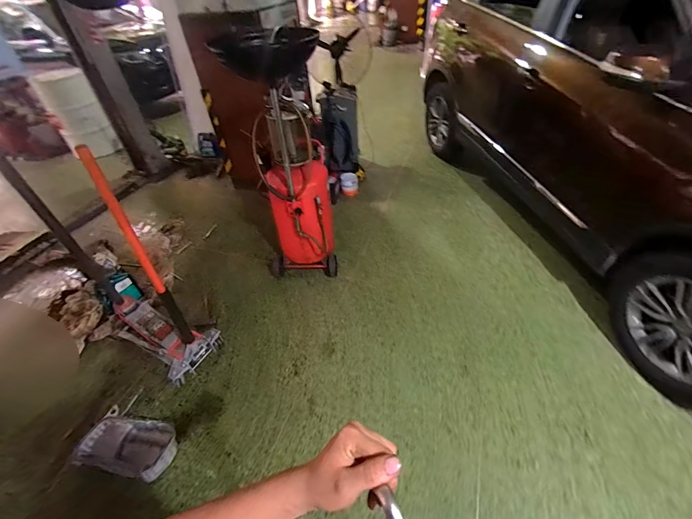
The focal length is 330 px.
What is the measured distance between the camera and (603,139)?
218.4 centimetres

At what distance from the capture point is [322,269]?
2.101m

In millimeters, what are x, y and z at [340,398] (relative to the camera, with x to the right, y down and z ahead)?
(-26, 645, 1551)

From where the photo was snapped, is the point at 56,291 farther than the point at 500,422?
Yes

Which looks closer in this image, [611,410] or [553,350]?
[611,410]

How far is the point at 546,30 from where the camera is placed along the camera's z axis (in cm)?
186.2

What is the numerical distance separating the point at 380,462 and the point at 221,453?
137.0cm

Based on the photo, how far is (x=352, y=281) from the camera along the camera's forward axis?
2077 mm

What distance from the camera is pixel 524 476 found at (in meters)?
1.322

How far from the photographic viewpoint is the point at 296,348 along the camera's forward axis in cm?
175.5

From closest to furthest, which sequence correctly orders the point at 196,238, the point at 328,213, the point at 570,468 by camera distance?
1. the point at 570,468
2. the point at 328,213
3. the point at 196,238

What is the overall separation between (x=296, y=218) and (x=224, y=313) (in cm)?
68.4

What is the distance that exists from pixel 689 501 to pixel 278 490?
5.522 ft

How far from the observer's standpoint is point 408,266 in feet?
7.210

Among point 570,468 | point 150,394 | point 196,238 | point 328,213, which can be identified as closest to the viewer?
point 570,468

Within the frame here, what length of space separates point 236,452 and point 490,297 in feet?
5.039

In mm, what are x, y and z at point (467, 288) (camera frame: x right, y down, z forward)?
(735, 175, 2021)

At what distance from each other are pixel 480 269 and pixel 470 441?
3.501ft

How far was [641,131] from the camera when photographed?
199.4 centimetres

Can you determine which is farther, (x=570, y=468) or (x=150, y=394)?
(x=150, y=394)

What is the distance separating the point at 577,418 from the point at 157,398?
1882 millimetres

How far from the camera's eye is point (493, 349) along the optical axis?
170.1 centimetres

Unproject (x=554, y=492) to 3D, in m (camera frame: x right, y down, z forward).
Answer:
(0.800, 0.892, 1.280)
